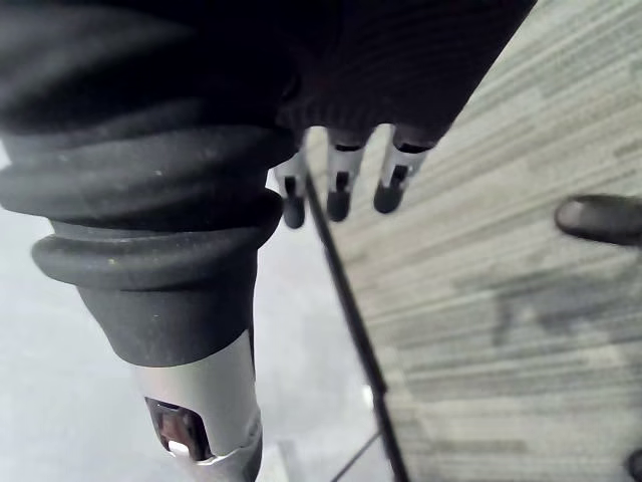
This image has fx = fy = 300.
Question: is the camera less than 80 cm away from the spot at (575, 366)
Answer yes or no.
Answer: yes

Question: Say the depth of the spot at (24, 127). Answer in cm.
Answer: 4.1 cm

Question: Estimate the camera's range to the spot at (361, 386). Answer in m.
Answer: 0.653 m

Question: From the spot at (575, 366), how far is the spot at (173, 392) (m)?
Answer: 0.623 m

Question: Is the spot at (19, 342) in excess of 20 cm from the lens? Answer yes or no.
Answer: yes

